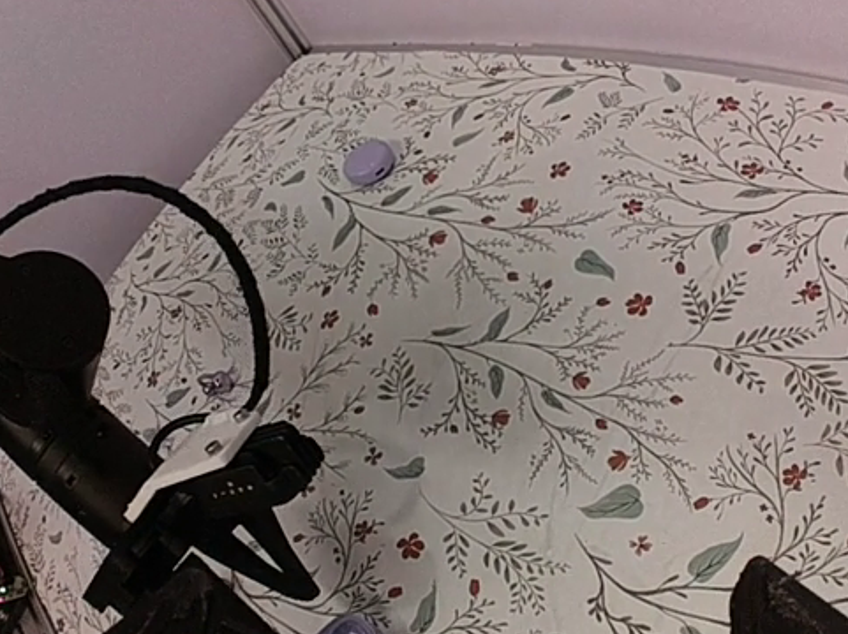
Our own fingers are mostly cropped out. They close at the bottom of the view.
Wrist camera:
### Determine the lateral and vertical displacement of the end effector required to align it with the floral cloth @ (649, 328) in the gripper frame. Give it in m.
right: 0.110 m, then down: 0.077 m

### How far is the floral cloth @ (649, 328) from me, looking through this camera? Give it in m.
0.348 m

